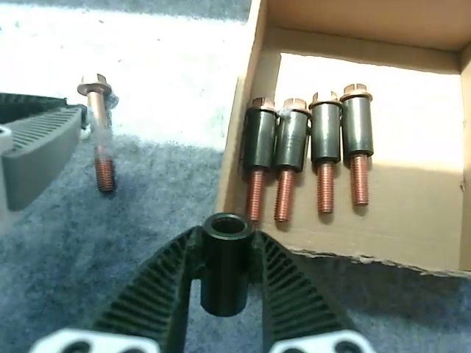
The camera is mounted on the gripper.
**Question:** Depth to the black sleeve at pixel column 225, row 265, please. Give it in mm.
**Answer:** 112 millimetres

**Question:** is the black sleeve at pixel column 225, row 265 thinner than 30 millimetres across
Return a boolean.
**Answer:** True

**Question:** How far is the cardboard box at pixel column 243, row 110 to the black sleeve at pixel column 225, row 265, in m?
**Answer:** 0.09 metres

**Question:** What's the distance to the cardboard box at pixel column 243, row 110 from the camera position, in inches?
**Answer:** 7 inches

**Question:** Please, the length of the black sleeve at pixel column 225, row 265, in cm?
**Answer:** 4 centimetres

